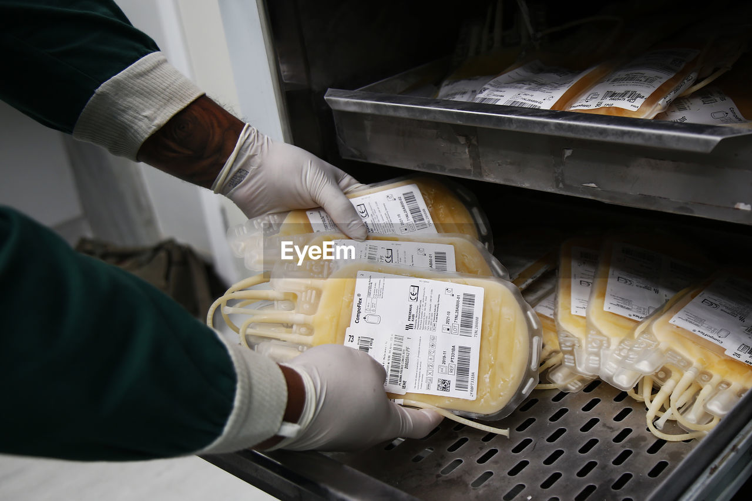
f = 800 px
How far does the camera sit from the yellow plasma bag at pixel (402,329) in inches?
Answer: About 20.7 in.
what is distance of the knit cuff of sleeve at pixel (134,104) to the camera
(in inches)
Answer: About 23.0 in.
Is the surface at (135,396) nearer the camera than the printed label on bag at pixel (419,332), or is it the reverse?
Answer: The surface at (135,396).
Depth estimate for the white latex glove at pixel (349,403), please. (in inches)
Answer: About 18.6 in.
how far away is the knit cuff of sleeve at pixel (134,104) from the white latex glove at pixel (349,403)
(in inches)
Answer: About 10.9 in.
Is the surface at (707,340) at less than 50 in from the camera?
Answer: Yep.
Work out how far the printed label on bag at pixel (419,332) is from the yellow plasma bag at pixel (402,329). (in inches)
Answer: About 0.5 in.
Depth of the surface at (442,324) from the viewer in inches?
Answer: About 20.7 in.
